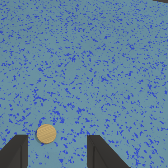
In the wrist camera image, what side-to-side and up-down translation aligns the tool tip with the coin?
Left by 0.010 m, up by 0.001 m
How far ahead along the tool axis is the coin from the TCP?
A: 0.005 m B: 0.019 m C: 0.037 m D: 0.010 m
C: 0.037 m
